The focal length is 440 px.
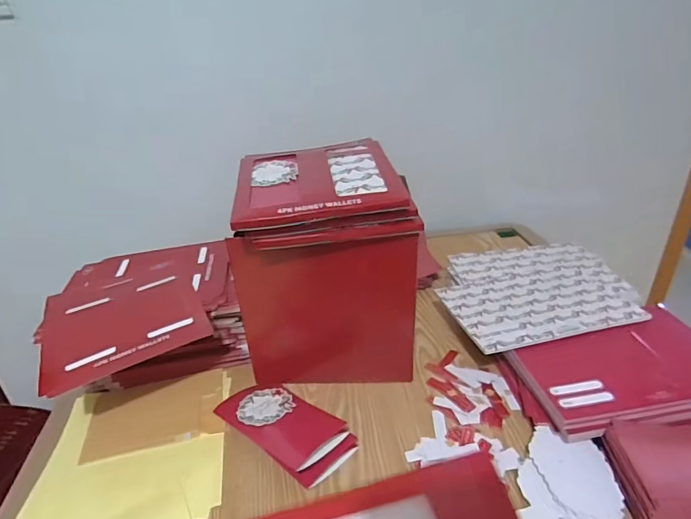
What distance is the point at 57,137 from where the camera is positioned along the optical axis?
851 millimetres

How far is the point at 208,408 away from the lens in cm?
58.9

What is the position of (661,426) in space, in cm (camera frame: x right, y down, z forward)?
(34.2, 18.0, 47.8)

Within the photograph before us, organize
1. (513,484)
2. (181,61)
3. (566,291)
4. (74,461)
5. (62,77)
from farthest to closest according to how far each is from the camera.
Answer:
(181,61)
(62,77)
(566,291)
(74,461)
(513,484)

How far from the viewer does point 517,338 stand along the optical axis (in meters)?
0.581

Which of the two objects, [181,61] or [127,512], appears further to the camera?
[181,61]

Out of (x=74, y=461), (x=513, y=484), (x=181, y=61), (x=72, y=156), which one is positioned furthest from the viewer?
(x=181, y=61)

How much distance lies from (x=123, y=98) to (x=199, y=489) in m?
0.752

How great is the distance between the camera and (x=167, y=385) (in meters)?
0.635

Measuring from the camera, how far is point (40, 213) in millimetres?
901

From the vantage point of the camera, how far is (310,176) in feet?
1.692

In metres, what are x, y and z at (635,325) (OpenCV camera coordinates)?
(0.389, 0.088, 0.593)

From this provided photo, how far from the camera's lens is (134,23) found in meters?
0.856

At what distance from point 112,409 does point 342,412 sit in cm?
30.9

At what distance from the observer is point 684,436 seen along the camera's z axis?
468 millimetres

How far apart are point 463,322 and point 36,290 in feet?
2.893

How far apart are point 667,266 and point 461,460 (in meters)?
1.160

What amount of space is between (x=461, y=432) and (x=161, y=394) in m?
0.405

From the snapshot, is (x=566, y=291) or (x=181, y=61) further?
(x=181, y=61)

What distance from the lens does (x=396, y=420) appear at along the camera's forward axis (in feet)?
1.841

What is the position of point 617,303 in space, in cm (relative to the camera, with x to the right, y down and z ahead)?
(38.8, 6.3, 63.0)

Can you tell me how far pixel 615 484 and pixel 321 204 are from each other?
422 millimetres
